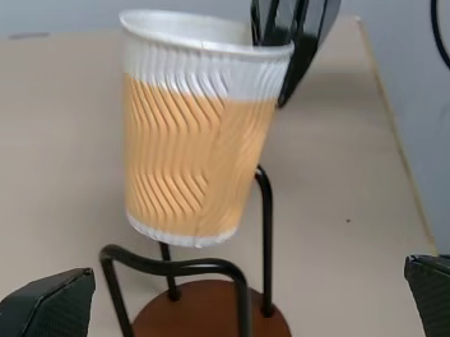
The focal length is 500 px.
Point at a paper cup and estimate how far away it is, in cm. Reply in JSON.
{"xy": [203, 88], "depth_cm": 19.3}
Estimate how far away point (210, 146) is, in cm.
20.7
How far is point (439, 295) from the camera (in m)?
0.091
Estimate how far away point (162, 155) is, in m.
0.213
